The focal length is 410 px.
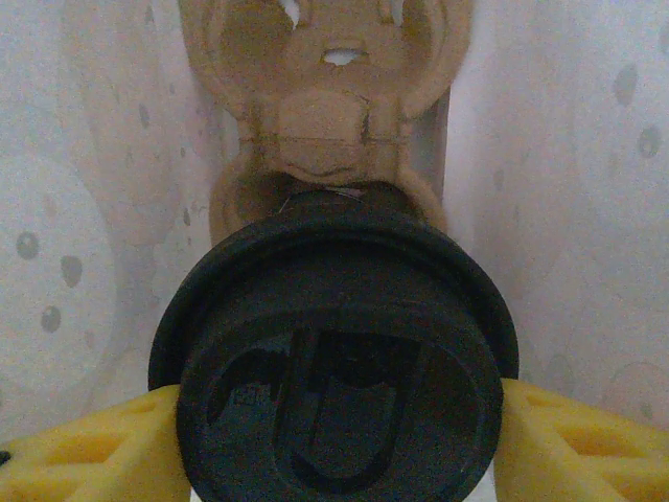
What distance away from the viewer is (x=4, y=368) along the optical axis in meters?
0.08

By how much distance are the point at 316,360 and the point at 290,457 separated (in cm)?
2.3

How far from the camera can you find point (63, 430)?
0.07 metres

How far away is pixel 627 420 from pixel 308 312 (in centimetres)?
5.9

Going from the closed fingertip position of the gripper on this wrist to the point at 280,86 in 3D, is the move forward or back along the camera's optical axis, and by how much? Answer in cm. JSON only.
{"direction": "forward", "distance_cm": 5.8}

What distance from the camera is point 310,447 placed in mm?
81

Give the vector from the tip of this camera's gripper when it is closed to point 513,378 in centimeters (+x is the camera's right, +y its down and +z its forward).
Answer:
(4.2, -0.5, 0.5)

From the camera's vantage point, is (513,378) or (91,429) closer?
(91,429)

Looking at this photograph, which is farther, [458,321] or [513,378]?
[513,378]

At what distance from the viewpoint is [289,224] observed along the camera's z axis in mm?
83

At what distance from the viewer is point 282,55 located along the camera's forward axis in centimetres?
15.4

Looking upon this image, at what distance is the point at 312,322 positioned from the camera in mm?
71

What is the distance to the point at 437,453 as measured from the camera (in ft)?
0.27

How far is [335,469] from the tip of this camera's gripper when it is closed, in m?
0.01

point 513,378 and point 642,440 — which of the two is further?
point 513,378

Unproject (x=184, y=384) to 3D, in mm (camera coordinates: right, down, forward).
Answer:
(-28, 25, 75)

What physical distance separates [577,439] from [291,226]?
0.211 feet

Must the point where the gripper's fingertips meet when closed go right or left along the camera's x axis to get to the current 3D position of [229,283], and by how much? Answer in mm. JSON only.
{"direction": "left", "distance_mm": 23}

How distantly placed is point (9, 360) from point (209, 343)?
0.04 metres

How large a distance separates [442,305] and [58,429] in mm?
73

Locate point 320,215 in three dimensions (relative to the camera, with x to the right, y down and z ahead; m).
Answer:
(-0.003, -0.007, 0.084)

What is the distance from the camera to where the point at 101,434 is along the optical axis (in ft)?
0.23

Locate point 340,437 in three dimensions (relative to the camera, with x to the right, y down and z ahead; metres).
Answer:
(0.001, 0.037, 0.080)

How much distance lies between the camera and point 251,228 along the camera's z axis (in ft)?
0.28

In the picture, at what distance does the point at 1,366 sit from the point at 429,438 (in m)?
0.09
